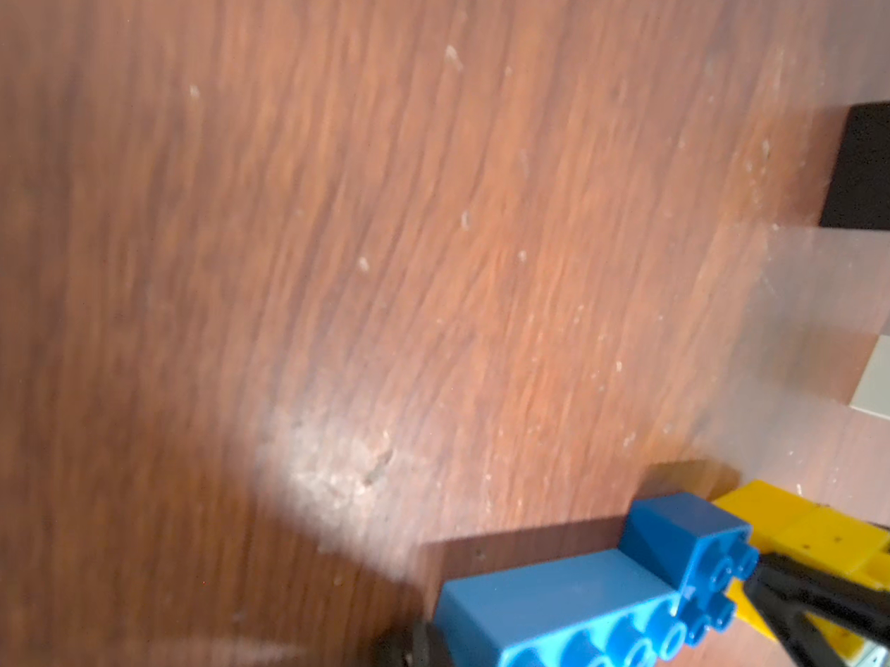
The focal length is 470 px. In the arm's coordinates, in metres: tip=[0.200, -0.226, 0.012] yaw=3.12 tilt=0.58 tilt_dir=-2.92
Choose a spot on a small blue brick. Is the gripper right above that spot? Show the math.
Small blue brick: at (685, 539)
Where the gripper would land: (417, 633)
Error right in the image ≈ 0.069 m
Error up in the image ≈ 0.001 m
Image right, in the arm's axes = (cos(yaw), sin(yaw)) = (cos(3.12), sin(3.12)) = (-1.000, 0.022)
Image up, in the arm's axes = (-sin(yaw), cos(yaw)) = (-0.022, -1.000)
Move = error right · image right + error up · image up = 0.069 · (-1.000, 0.022) + 0.001 · (-0.022, -1.000) = (-0.069, 0.001) m
Target = tip + move = (0.200, -0.226) + (-0.069, 0.001) = (0.131, -0.225) m
Length of the move = √((-0.069)² + 0.001²) = 0.069 m
Lined up (within 0.02 m)? 0.069 ≥ 0.02, so no
